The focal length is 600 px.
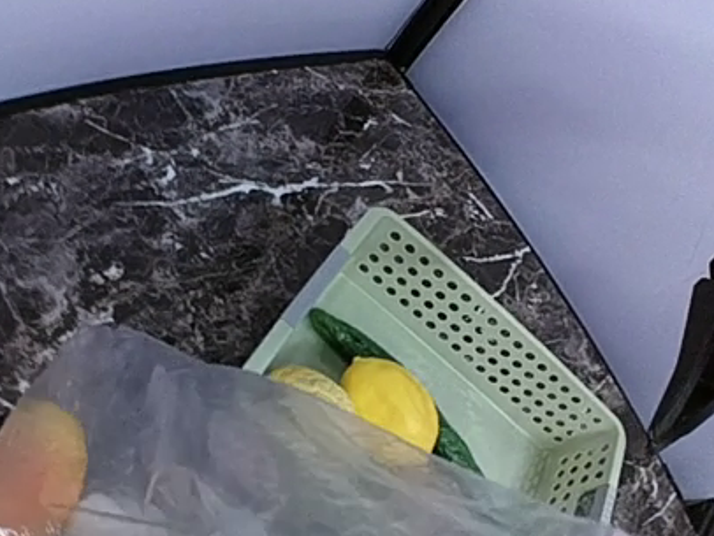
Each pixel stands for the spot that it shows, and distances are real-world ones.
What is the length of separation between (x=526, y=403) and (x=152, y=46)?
0.471 metres

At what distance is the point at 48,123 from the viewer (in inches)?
17.47

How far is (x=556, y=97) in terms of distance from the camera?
68.0 cm

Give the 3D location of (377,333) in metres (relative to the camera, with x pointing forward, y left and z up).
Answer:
(0.500, -0.017, -0.054)

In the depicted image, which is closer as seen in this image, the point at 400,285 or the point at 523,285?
the point at 400,285

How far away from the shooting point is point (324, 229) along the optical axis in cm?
53.4

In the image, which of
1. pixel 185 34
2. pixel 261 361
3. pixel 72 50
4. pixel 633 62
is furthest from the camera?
pixel 633 62

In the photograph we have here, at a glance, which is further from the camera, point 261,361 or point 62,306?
point 62,306

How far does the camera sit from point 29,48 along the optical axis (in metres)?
0.422

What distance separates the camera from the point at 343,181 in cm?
57.9

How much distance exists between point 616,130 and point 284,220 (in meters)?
0.401

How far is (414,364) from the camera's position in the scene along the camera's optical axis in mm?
502

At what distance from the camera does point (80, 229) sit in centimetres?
41.2

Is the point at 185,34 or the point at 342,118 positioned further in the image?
the point at 342,118

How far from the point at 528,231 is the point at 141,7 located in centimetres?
52.8

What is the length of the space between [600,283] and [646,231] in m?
0.092

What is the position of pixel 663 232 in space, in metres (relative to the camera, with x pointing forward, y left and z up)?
(0.636, -0.354, 0.045)

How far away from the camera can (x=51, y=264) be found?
1.269ft

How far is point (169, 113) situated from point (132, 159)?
6.9 centimetres

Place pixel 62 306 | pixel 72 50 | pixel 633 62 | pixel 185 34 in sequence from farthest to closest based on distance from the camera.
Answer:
pixel 633 62 > pixel 185 34 > pixel 72 50 > pixel 62 306

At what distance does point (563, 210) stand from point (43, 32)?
59.8 cm

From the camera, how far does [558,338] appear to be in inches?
24.80

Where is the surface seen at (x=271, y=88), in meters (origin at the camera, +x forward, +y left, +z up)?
(0.600, 0.085, 0.185)
